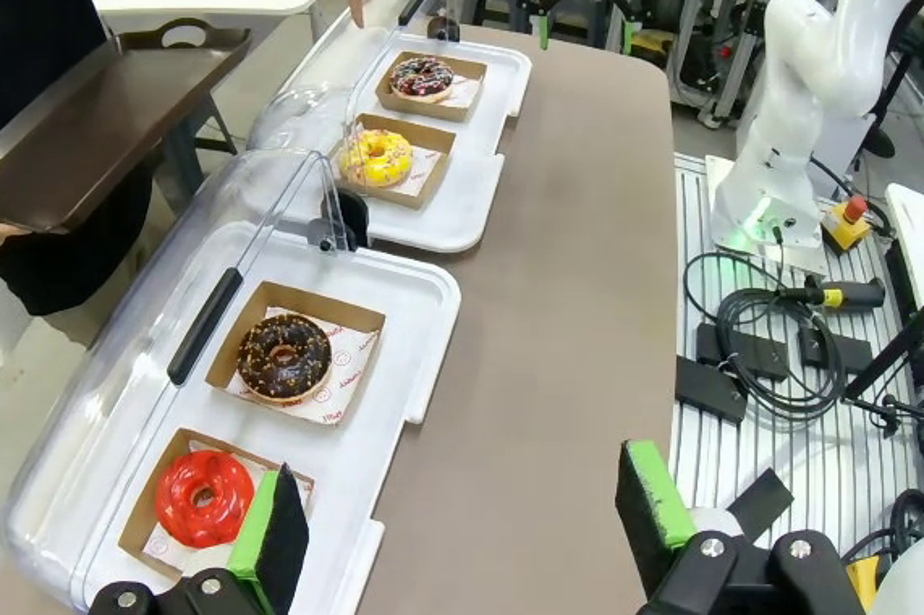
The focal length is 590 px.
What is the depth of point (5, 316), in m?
1.638
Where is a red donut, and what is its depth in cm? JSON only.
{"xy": [204, 491], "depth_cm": 47.8}
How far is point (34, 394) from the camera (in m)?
1.476
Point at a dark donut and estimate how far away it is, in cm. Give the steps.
Location: (283, 353)
Opposite edges: (251, 390), (316, 325)
Size in the image = √((316 − 251)² + (390 − 325)²) = 92 px
True size ≈ 9.2 cm
Depth = focal length × true size / size in the image = 590 × 9.2 / 92 = 59.0 cm
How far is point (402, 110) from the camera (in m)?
0.817
